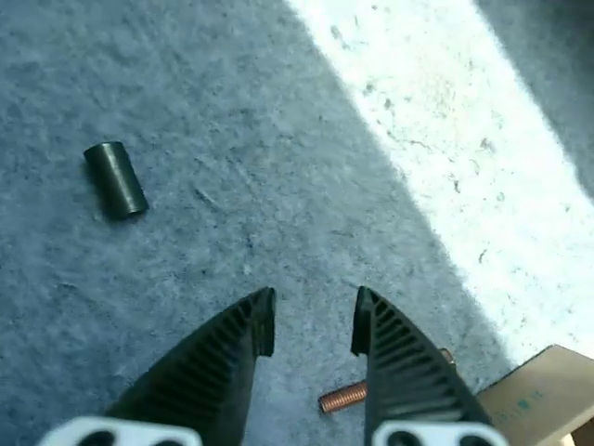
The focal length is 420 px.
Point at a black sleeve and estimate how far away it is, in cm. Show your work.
Pixel: (116, 179)
Opposite edges: (100, 143), (130, 216)
Size in pixels = √((130 - 100)² + (216 - 143)²) = 79 px
Real size ≈ 3.5 cm
Depth = focal length · real size / size in pixels = 420 · 3.5 / 79 = 18.6 cm
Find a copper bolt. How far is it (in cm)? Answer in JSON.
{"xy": [345, 399], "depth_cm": 22.1}
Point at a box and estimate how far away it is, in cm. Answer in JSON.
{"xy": [548, 391], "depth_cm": 21.6}
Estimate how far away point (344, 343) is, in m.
0.227
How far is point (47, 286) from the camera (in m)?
0.201
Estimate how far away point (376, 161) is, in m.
0.228
